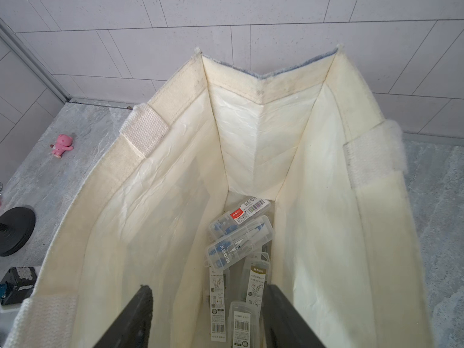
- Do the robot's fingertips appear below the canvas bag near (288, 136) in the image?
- yes
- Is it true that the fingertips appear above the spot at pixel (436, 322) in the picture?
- yes
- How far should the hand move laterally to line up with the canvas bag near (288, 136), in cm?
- right by 9.8 cm
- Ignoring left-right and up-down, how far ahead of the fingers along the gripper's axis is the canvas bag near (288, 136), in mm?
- approximately 187 mm
